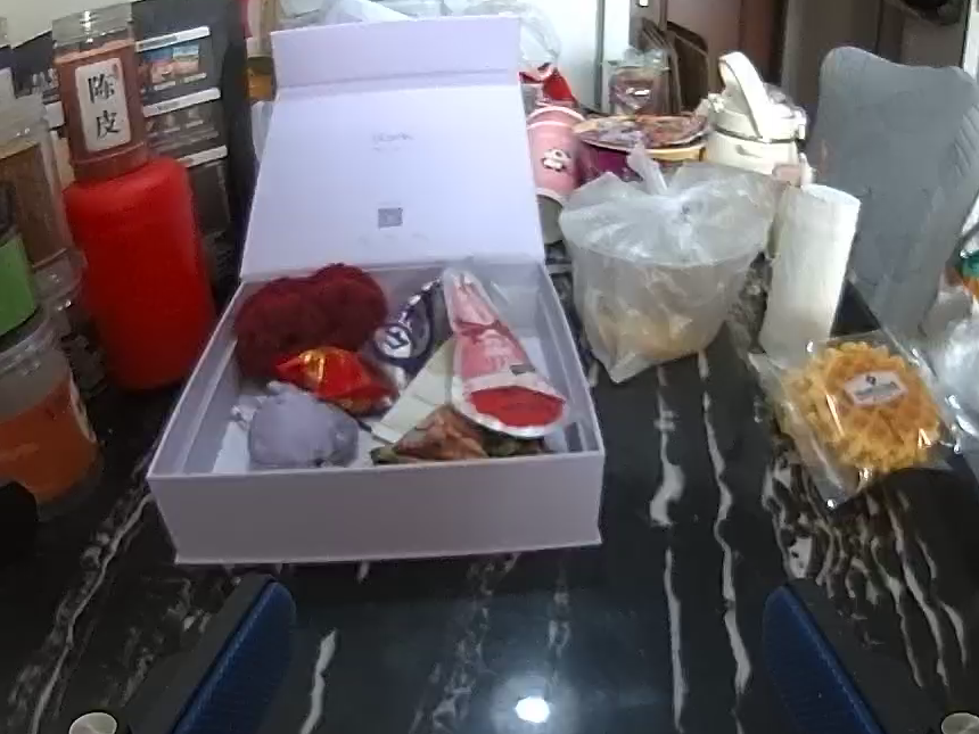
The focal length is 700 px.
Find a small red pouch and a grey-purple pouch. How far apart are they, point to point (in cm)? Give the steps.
Small red pouch: at (329, 372), depth ≈ 40.7 cm
Grey-purple pouch: at (301, 433), depth ≈ 37.2 cm
Offset in the image plane ≈ 3.5 cm
Depth offset = 40.7 − 37.2 = 3.5 cm
Distance = √(offset in the image plane² + depth offset²) = √(3.5² + 3.5²) = 4.9 cm
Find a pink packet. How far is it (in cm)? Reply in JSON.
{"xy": [494, 364], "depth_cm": 37.7}
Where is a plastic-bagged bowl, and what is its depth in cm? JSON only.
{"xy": [659, 273], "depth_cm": 43.6}
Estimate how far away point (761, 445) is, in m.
0.41
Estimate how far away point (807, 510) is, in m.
0.36
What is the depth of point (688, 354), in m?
0.50
